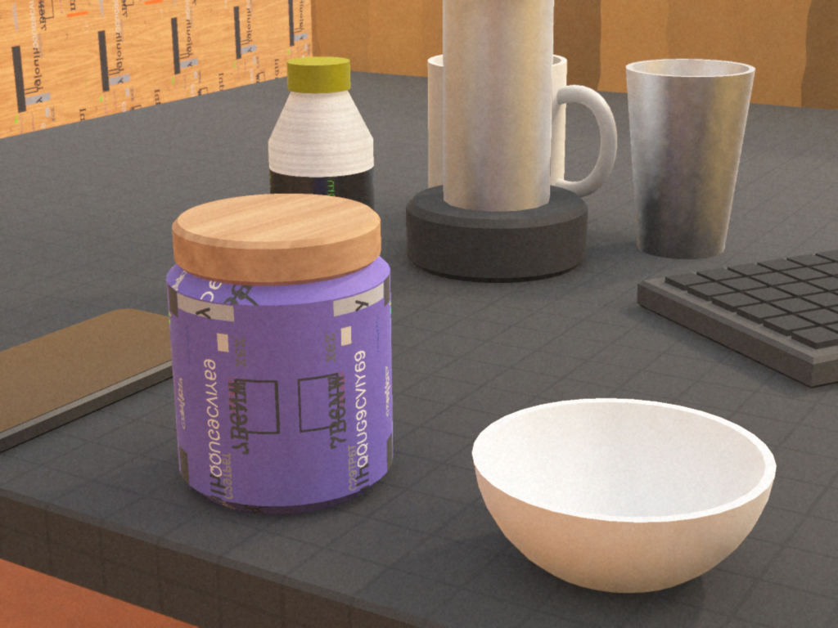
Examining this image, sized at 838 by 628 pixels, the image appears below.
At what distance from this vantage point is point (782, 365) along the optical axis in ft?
1.945

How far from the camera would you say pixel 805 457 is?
0.514 meters

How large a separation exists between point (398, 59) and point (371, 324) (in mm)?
1027

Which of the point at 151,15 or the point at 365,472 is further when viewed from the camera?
the point at 151,15

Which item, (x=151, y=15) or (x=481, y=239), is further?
(x=151, y=15)

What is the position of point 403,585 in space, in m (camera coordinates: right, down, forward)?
(-0.005, 0.084, 0.425)

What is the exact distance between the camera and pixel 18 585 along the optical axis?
1683 millimetres

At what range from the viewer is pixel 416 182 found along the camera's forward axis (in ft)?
3.160

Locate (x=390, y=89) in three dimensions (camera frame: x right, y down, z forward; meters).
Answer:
(-0.028, -0.223, 1.363)

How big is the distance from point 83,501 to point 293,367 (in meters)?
0.097

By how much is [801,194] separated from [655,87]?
225 millimetres

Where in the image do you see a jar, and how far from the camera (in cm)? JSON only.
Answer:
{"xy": [281, 351], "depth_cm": 44.8}

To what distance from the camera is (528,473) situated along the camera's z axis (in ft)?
1.504

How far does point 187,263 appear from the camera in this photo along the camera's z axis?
455 millimetres

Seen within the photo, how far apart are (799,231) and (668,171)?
0.397 feet

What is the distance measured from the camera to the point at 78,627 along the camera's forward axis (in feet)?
5.215

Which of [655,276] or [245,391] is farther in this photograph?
[655,276]

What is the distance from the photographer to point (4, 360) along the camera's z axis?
59.9 cm
